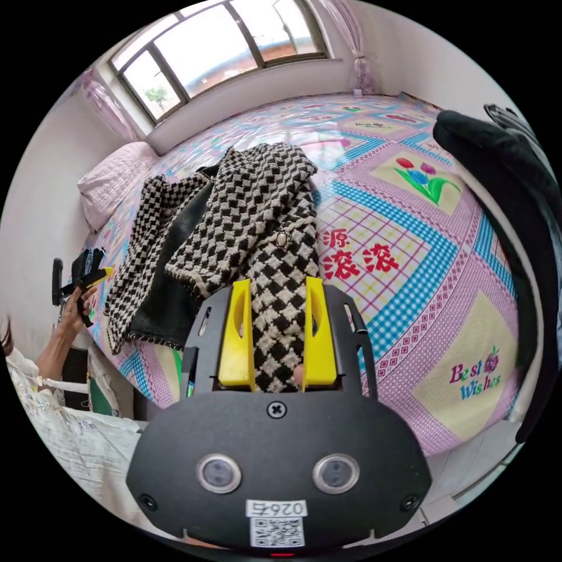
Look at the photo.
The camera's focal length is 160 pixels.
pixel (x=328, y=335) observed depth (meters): 0.078
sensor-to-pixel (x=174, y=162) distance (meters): 0.706
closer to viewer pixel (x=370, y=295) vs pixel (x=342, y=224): pixel (x=370, y=295)
